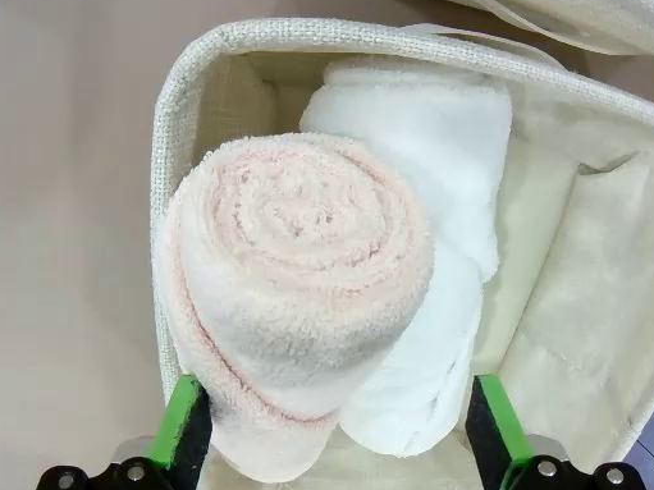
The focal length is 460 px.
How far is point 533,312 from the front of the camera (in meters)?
0.276

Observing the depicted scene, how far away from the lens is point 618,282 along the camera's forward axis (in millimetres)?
220

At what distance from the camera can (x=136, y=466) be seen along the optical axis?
0.090 meters

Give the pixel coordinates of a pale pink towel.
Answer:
[293,280]

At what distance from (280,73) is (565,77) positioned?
13.6cm

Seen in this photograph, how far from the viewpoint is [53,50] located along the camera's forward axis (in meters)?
0.208

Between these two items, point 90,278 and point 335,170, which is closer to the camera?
point 335,170

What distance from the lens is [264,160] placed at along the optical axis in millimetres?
123

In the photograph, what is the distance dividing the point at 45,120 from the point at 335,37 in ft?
0.657

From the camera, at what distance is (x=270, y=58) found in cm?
19.5

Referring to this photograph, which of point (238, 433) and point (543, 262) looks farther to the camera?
point (543, 262)

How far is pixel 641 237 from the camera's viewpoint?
0.206 meters

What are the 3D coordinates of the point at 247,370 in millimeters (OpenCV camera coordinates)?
(-21, 33, 120)

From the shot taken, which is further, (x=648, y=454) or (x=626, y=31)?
(x=648, y=454)

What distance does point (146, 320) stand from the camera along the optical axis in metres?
0.283

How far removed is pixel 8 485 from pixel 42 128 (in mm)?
405

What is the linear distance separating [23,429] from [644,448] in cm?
197.7

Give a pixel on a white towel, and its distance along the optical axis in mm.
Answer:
(435,192), 160 mm

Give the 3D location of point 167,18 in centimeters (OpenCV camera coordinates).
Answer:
(-8.1, -11.5, 20.7)
